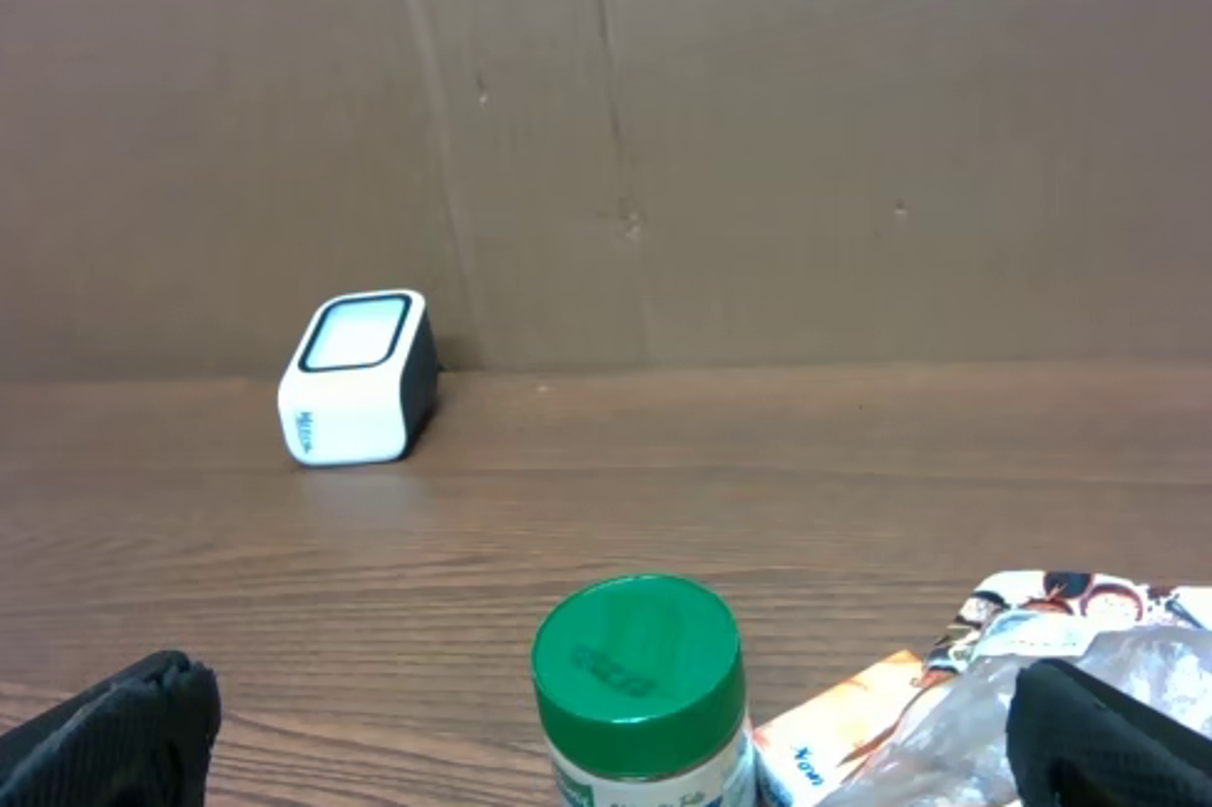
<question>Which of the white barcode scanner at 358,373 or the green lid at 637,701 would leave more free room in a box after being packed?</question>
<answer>the green lid</answer>
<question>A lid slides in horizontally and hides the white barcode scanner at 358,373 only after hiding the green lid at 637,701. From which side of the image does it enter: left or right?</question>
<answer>right</answer>
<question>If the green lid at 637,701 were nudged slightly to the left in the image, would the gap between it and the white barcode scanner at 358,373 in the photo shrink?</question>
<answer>yes</answer>
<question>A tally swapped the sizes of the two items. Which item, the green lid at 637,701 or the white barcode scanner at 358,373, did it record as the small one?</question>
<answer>the white barcode scanner</answer>
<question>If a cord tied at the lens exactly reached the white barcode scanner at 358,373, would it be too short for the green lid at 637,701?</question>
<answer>no</answer>
